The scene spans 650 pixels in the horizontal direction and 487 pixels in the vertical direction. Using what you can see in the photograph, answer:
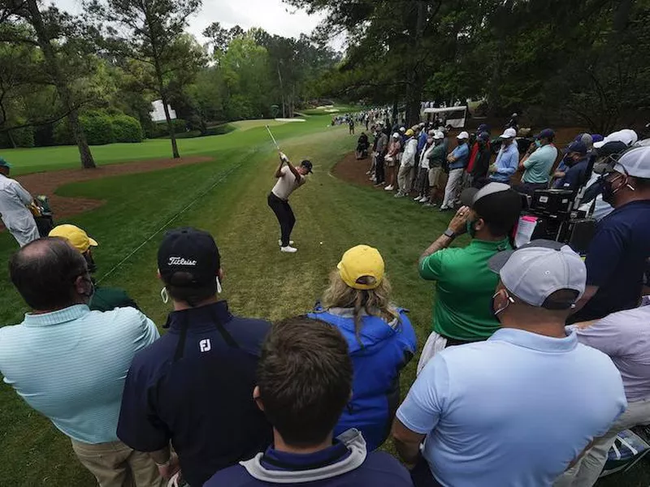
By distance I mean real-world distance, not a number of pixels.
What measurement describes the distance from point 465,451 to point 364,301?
37.0 inches

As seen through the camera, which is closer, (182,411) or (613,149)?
(182,411)

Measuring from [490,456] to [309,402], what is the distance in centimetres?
97

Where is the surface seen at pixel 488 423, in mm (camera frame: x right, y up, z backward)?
(662, -728, -1454)

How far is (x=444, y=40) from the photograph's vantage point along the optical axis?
1312 cm

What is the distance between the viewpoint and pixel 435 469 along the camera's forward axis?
183 centimetres

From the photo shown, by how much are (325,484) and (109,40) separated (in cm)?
2390

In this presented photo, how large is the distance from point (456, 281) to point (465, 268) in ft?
0.40

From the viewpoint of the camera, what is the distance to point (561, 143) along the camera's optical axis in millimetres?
17516

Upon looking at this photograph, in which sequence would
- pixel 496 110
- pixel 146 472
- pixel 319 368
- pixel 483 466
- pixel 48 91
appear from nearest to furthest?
1. pixel 319 368
2. pixel 483 466
3. pixel 146 472
4. pixel 48 91
5. pixel 496 110

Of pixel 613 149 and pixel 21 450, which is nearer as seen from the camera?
pixel 21 450

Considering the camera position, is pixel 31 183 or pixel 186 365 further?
pixel 31 183

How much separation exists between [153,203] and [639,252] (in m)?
12.1

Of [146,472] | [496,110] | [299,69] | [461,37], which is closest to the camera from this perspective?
[146,472]

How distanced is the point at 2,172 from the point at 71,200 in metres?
7.22

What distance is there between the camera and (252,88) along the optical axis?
62125 millimetres

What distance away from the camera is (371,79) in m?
14.0

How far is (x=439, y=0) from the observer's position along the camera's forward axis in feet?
47.4

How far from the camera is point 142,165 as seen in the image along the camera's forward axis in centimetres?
2014

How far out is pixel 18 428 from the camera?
3.53m

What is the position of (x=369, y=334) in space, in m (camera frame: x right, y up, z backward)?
(0.25, -0.53, -2.06)

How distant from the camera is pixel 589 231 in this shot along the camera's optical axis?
12.4 feet

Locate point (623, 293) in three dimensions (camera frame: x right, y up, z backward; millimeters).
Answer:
(2260, -378, -2721)
